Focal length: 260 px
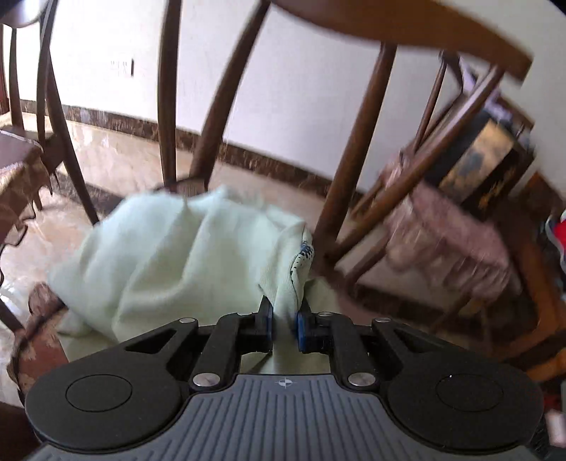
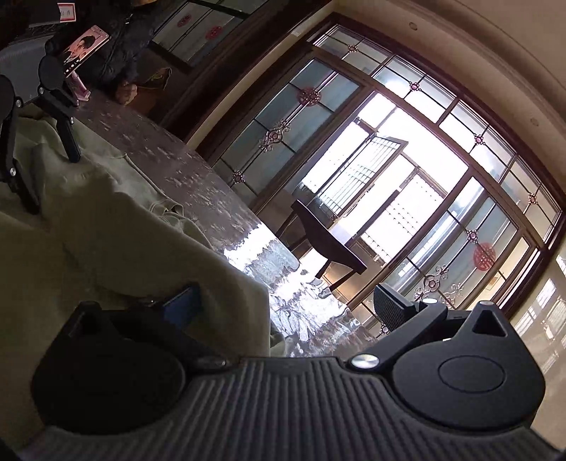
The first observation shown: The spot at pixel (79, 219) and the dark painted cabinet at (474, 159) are one hundred thirty-eight centimetres apart.
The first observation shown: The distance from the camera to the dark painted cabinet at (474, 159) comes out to fifty-seven centimetres.
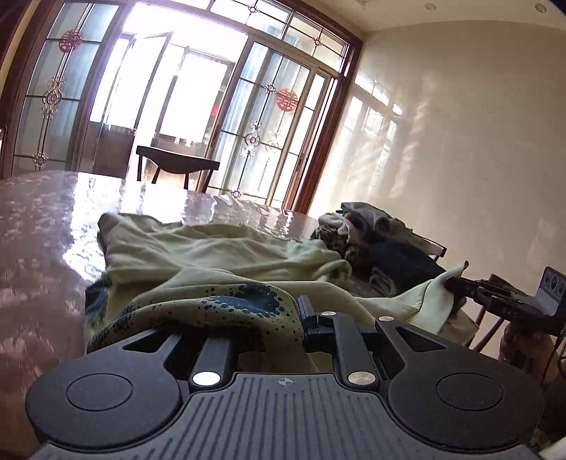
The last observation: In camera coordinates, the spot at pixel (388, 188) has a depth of two hundred twelve centimetres.
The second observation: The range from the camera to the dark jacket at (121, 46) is sixty-two centimetres.
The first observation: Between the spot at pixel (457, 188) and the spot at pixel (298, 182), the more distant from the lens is the spot at pixel (298, 182).
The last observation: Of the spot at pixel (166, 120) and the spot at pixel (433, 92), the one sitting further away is the spot at pixel (166, 120).
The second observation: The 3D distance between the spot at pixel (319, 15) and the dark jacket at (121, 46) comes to two hundred ninety-eight centimetres.
